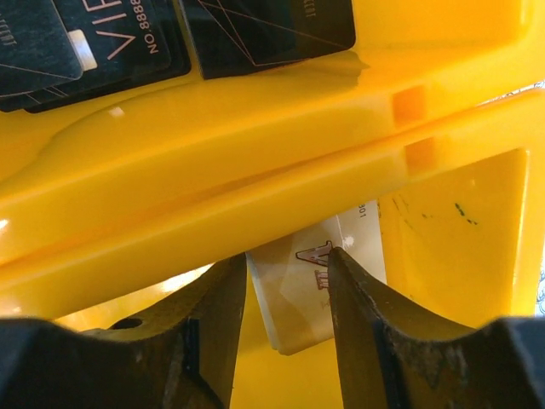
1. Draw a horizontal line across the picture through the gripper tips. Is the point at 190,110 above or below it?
Above.
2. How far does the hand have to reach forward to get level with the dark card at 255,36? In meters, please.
0.037
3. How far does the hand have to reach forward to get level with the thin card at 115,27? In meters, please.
0.032
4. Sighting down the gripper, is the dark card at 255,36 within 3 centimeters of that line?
No.
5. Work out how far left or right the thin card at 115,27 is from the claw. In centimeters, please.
left by 5.2
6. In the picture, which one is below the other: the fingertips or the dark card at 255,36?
The fingertips.
